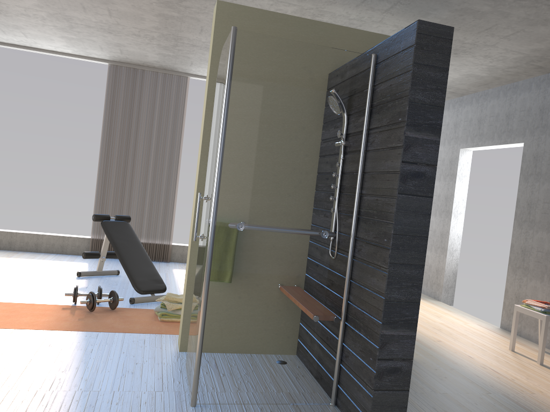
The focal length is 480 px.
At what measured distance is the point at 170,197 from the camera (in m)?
6.94

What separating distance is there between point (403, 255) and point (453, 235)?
4326 millimetres

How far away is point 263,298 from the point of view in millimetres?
2666

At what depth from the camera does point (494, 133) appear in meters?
5.68

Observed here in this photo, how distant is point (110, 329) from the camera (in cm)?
373

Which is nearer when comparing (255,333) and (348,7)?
(255,333)

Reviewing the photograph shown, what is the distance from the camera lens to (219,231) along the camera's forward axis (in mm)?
2586

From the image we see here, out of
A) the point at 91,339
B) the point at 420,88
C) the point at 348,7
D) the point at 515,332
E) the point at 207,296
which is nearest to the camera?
the point at 420,88

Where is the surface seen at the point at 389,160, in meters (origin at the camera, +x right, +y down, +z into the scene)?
(0.59, -0.24, 2.48)

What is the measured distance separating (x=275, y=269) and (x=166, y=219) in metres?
4.56

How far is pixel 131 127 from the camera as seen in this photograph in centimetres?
676

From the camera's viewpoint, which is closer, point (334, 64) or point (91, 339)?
point (334, 64)

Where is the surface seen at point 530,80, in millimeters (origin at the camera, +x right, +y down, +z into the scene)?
(2792, -1371, 5208)

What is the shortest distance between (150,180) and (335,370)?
481cm

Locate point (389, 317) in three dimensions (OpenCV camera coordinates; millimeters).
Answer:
(574, 561, 2396)

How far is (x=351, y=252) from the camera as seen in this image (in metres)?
2.78

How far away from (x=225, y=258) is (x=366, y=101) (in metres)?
1.21

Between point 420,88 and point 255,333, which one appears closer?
point 420,88

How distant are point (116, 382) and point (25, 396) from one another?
1.58ft

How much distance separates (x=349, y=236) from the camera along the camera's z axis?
277 cm

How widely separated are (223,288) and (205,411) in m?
0.67

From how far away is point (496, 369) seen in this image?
151 inches

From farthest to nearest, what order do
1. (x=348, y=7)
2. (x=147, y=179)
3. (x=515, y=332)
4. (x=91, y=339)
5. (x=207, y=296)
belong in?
(x=147, y=179), (x=515, y=332), (x=348, y=7), (x=91, y=339), (x=207, y=296)
